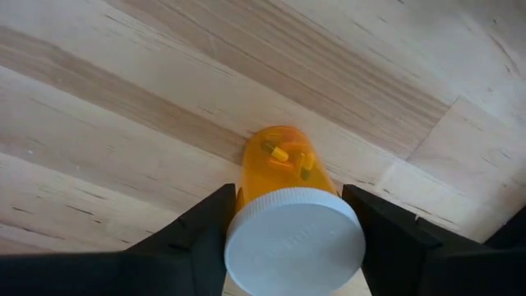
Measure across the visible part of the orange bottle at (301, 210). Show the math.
Real size ≈ 3.6 cm
Edges: (236, 210), (353, 210)
Size in pixels = 353 - 236 = 117 px
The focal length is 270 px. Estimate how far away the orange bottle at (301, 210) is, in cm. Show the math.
Distance from the camera = focal length × real size / size in pixels = 270 × 3.6 / 117 = 8.3 cm
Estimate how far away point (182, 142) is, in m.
0.137
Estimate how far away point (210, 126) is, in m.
0.134
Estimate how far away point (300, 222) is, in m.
0.080
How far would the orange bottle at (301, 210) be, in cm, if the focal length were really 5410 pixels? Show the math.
Distance from the camera = focal length × real size / size in pixels = 5410 × 3.6 / 117 = 166.5 cm
